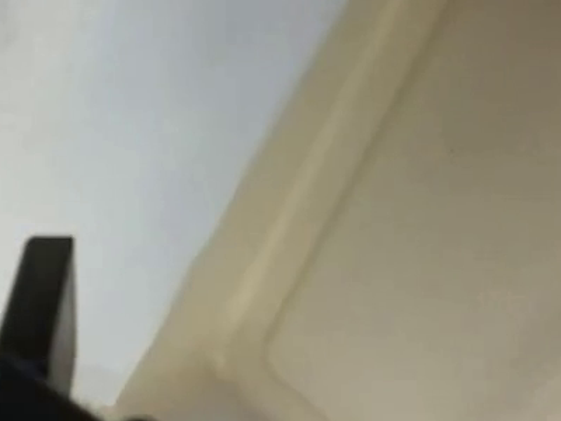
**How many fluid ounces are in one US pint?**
16 US fluid ounces

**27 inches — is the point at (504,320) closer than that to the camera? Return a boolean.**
true

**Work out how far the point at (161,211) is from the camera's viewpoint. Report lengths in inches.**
approx. 10.3 inches

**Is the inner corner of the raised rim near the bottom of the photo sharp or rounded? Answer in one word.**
Rounded

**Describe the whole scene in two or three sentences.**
A smooth cream-coloured object with a raised rim, like a tray or bin, fills the right side of the view, its edge running diagonally. A pale, bluish-white surface lies to the upper left. A dark piece, probably part of the gripper, pokes in at the lower left.

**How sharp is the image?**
Soft and blurry

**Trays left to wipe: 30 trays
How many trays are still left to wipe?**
There are 30 trays left to wipe.

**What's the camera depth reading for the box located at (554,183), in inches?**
approx. 10.7 inches

